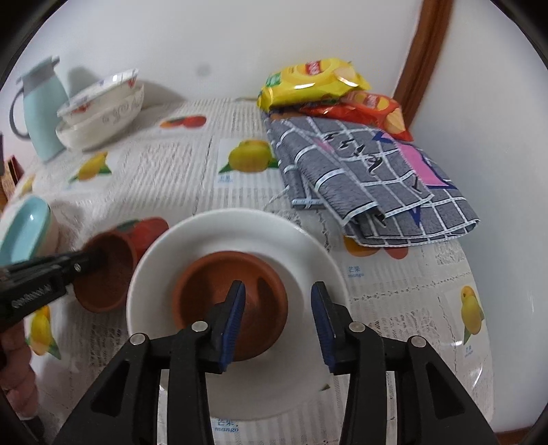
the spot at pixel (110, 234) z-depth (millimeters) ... 138
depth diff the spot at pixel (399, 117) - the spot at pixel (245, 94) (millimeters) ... -111
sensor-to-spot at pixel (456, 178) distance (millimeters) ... 318
